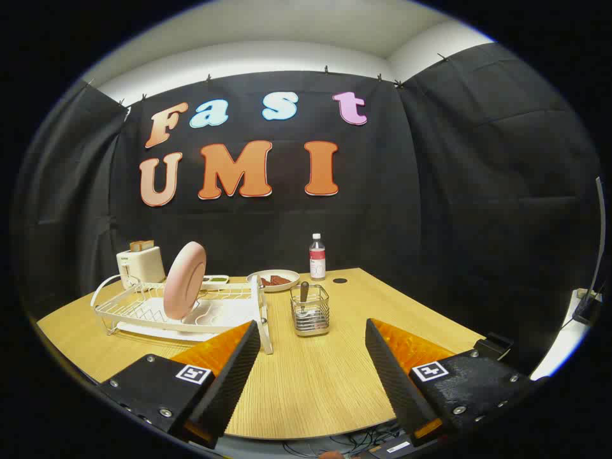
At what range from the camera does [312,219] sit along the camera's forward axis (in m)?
0.921

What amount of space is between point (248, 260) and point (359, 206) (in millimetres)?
574

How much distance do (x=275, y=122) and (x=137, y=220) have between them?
0.901 metres

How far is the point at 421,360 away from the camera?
7.3 cm

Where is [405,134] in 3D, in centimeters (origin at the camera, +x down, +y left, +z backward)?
(-60.9, -54.3, -94.4)

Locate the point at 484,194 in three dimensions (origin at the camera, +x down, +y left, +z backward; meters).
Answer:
(-0.172, -0.700, -0.589)

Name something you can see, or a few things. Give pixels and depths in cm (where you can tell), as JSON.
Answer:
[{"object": "toaster", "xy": [140, 263], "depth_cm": 56.1}, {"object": "table", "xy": [312, 382], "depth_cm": 21.9}, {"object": "small green-and-white tray", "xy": [213, 279]}, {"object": "small wire basket", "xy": [310, 311]}, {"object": "clear bottle", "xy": [317, 257]}, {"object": "pink plate", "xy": [185, 281], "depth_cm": 32.6}]

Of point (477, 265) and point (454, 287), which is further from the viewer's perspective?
point (454, 287)

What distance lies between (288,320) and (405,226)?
77.9 centimetres

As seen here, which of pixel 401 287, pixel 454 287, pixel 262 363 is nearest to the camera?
pixel 262 363

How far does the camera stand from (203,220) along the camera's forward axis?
0.865m

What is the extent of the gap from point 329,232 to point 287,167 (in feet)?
1.277

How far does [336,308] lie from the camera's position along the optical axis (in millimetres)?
497

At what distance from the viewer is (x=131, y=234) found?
0.818 metres

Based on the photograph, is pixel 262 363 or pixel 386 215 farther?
pixel 386 215

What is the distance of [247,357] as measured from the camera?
10.0cm

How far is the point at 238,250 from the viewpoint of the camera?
0.884 meters

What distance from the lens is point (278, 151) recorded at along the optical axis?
2.954ft
